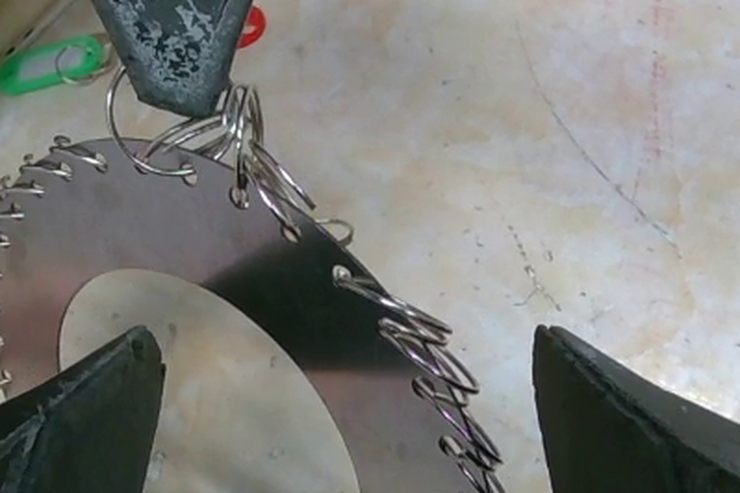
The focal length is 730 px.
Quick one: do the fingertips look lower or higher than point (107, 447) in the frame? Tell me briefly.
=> The fingertips are higher in the frame.
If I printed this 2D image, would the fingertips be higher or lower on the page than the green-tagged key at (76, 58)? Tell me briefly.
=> In the 2D image, the fingertips appear lower than the green-tagged key at (76, 58).
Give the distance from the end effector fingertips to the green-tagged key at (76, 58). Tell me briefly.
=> Measured from the fingertips, the green-tagged key at (76, 58) is 218 mm away.
